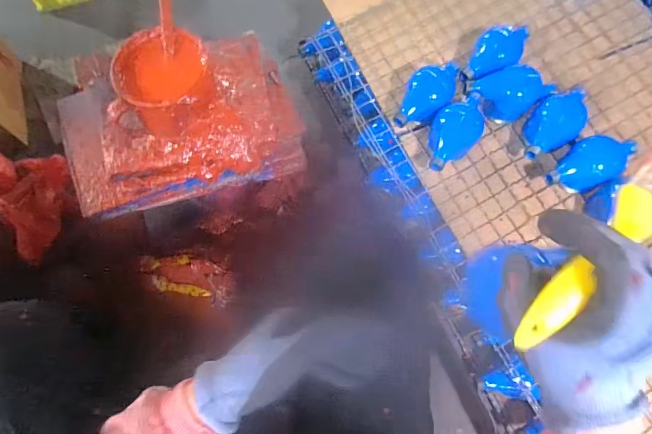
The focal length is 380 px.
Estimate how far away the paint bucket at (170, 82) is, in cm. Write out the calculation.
Edges: (158, 27), (158, 135)
Actual span ≈ 16.9 cm
Span in pixels = 135 - 27 = 108 px
Depth = focal length · actual span / span in pixels = 380 · 16.9 / 108 = 59.5 cm
